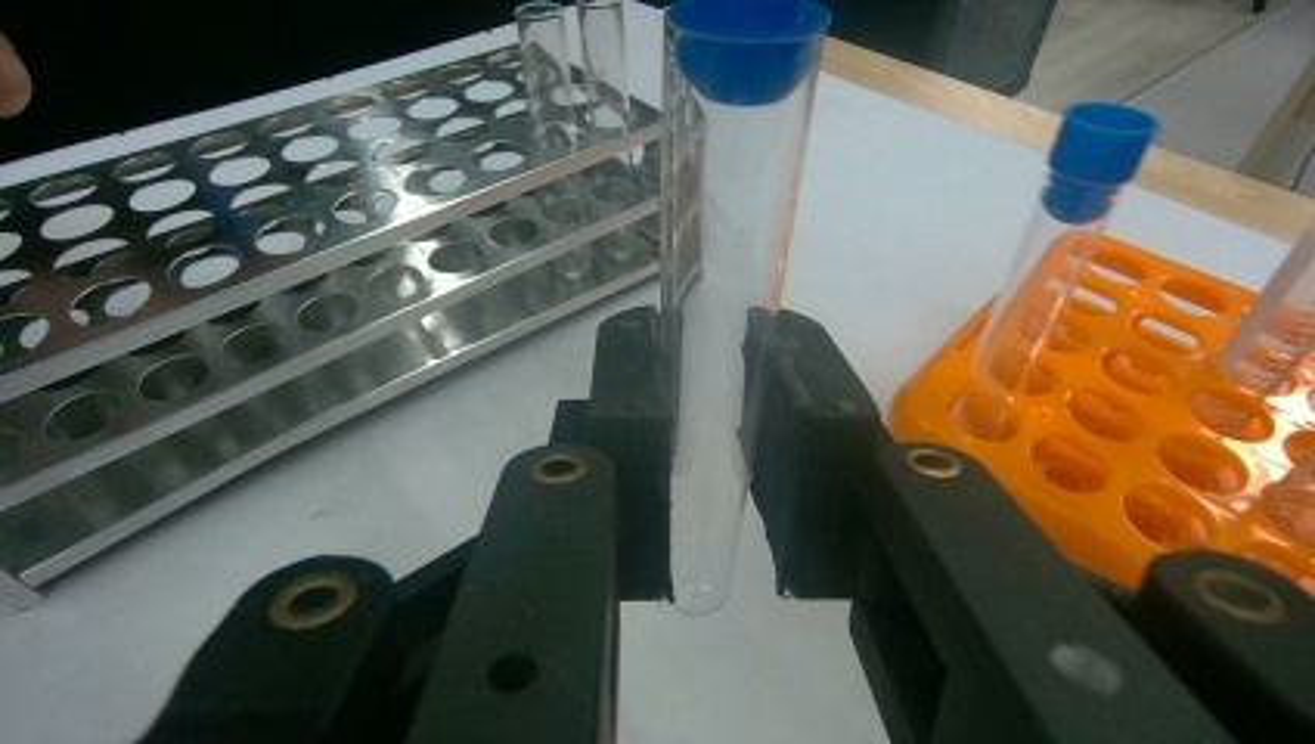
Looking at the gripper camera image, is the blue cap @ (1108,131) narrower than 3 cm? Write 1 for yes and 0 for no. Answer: 1
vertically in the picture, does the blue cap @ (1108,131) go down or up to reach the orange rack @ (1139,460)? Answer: Down
